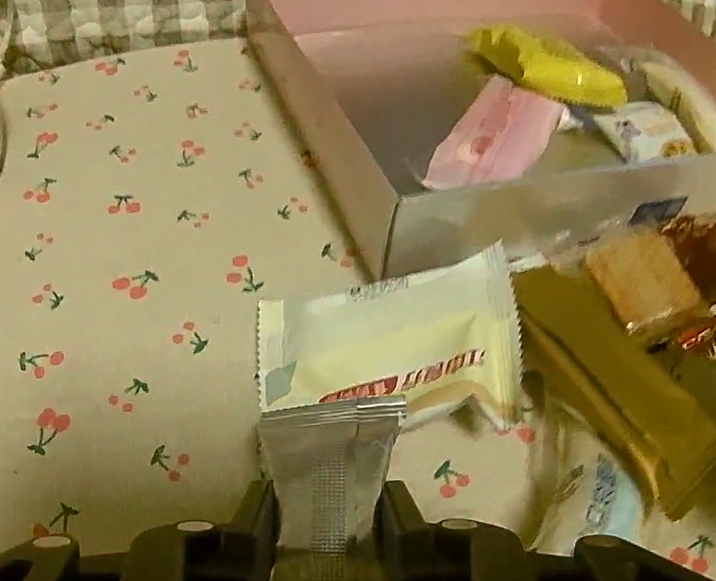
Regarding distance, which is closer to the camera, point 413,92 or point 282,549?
point 282,549

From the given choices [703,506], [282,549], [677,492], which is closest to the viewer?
[282,549]

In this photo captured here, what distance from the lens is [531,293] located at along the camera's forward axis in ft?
0.693

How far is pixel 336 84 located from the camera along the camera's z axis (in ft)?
1.059

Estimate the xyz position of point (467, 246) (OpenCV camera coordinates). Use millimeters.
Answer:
(39, -16, 229)

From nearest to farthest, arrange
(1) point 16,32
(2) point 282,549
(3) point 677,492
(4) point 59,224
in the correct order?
(2) point 282,549 → (3) point 677,492 → (4) point 59,224 → (1) point 16,32

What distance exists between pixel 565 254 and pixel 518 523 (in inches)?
4.31

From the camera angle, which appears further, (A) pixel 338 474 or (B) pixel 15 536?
(B) pixel 15 536

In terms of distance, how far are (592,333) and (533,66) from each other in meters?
0.143

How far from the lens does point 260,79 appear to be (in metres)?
0.326

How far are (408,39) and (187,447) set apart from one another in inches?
10.52

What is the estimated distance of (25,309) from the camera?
0.742ft

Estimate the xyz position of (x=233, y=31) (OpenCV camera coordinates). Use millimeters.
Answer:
(-70, -150, 352)

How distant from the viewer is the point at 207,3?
0.338m

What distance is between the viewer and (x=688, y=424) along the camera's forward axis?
0.594 feet

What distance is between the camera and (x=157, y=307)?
23.1cm

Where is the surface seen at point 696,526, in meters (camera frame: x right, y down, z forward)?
(0.113, 0.075, 0.185)

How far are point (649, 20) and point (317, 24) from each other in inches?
8.41

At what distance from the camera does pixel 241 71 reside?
33.0 centimetres

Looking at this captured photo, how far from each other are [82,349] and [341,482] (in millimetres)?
123

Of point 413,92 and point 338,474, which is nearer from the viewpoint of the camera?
point 338,474

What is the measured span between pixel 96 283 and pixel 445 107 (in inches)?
7.40

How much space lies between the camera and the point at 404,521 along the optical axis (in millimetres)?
113
